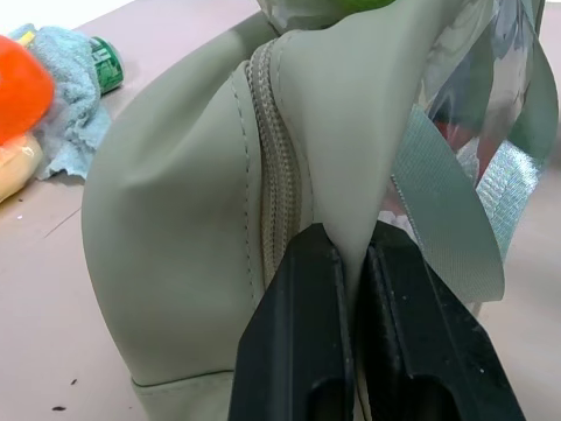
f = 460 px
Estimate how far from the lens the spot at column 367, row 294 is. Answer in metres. 0.074 m.
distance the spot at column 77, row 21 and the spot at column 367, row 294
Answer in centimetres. 78.8 cm.
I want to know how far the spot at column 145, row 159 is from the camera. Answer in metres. 0.100 m.
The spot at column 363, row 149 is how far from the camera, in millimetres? 79 mm.
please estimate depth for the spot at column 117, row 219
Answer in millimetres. 99 mm.
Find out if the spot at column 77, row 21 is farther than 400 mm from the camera Yes.
